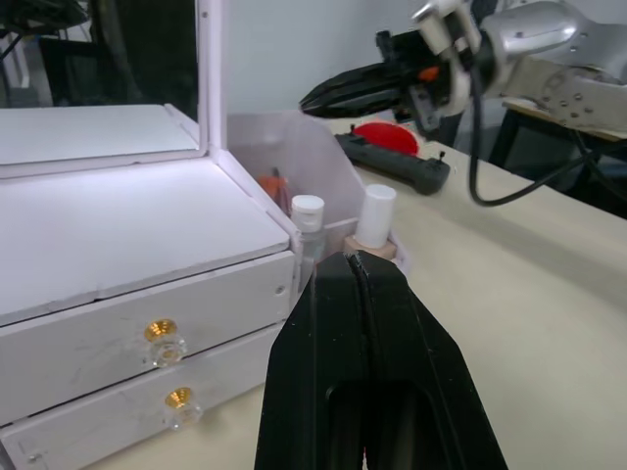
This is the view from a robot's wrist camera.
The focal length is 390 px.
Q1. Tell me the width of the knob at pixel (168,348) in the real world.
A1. roughly 1.6 centimeters

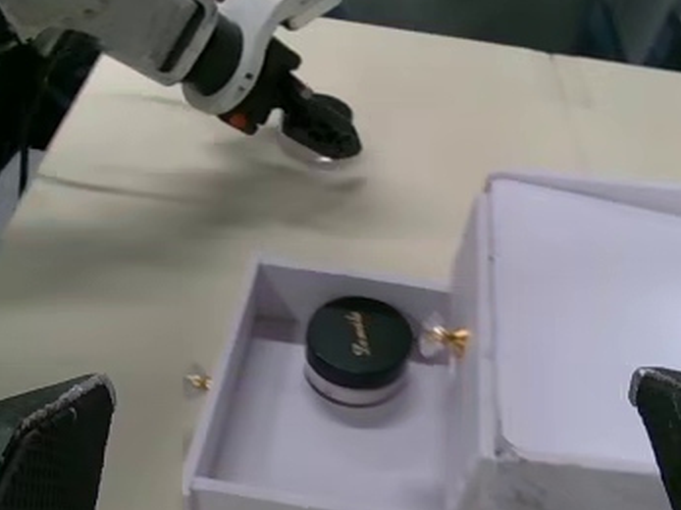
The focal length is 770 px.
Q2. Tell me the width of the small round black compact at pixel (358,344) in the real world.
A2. roughly 5.0 centimeters

